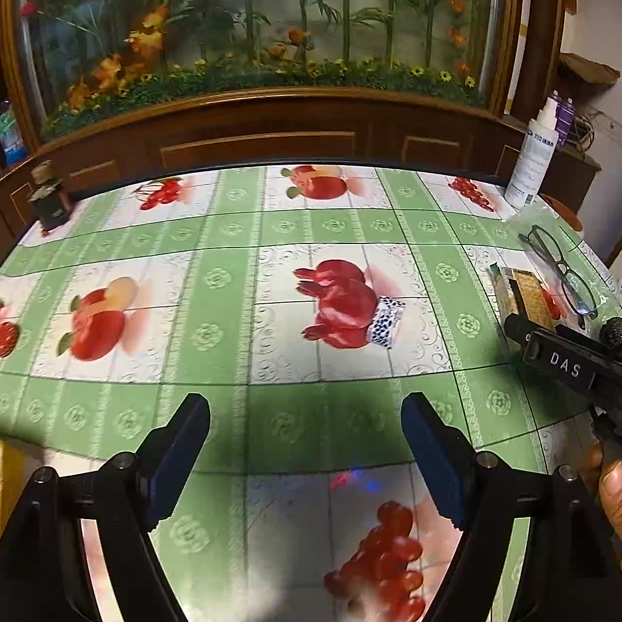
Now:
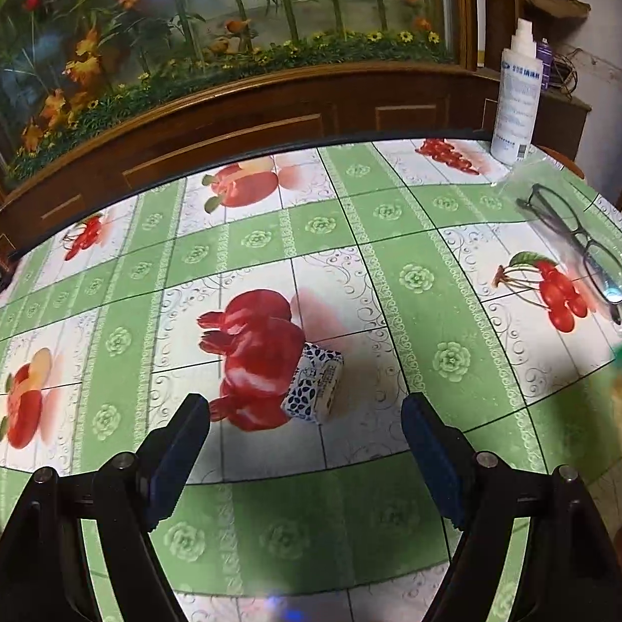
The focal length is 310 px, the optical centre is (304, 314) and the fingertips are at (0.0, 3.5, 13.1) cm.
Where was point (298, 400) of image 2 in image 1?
[381, 327]
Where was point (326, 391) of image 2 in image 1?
[396, 326]
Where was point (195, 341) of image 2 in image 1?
[292, 285]
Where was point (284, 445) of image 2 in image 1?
[364, 360]
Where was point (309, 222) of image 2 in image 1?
[373, 222]
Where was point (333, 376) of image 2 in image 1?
[399, 318]
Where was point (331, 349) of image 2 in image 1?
[398, 301]
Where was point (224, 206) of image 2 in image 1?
[303, 196]
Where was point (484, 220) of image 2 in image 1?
[494, 245]
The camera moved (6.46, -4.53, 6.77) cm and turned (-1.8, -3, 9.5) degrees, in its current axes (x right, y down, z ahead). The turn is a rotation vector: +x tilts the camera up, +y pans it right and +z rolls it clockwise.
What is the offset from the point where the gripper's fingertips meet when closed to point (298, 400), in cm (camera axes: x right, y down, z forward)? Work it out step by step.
Same point in image 1: (381, 327)
Lens distortion: small
With the camera's turn undone = (381, 327) rotated by (1.8, 3, -9.5) degrees = (399, 303)
Disparity in x = 399 − 298 = 101 px
Pixels from centre = 399 − 304 = 95 px
Depth = (focal length × move right − pixels from centre × move ahead) ÷ disparity = (310 × 6.46 − 95 × 6.77) ÷ 101 = (2002.6 − 643.15) ÷ 101 = 1359.45 ÷ 101 = 13.5 cm
Right of the camera = (x − centre x) × depth ÷ focal length = (298 − 304) × 13.5 ÷ 310 = -0.3 cm
Down from the camera = (y − centre y) × depth ÷ focal length = (400 − 314) × 13.5 ÷ 310 = 3.7 cm
From the fingertips = (right, down, depth) − fingertips = (-0.3, 3.7, 13.5) − (0.0, 3.5, 13.1) = (-0.3, 0.2, 0.4) cm
If I closed now, would that point be between the fingertips? yes
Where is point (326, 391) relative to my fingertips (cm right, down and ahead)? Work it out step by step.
Same point in image 1: (396, 326)
Lens distortion: small
With the camera's turn undone = (396, 326) rotated by (1.8, 3, -9.5) degrees = (414, 299)
Disparity in y = 299 − 391 = -92 px
Pixels from centre = 299 − 314 = -15 px
Depth = (focal length × move down − pixels from centre × move ahead) ÷ disparity = (310 × (-4.53) − (-15) × 6.77) ÷ (-92) = (-1404.3 − (-101.55)) ÷ (-92) = -1302.75 ÷ (-92) = 14.2 cm
Right of the camera = (x − centre x) × depth ÷ focal length = (326 − 304) × 14.2 ÷ 310 = 1.0 cm
Down from the camera = (y − centre y) × depth ÷ focal length = (391 − 314) × 14.2 ÷ 310 = 3.5 cm
From the fingertips = (right, down, depth) − fingertips = (1.0, 3.5, 14.2) − (0.0, 3.5, 13.1) = (1.0, 0.0, 1.1) cm
If I closed now, would that point be between the fingertips? maybe
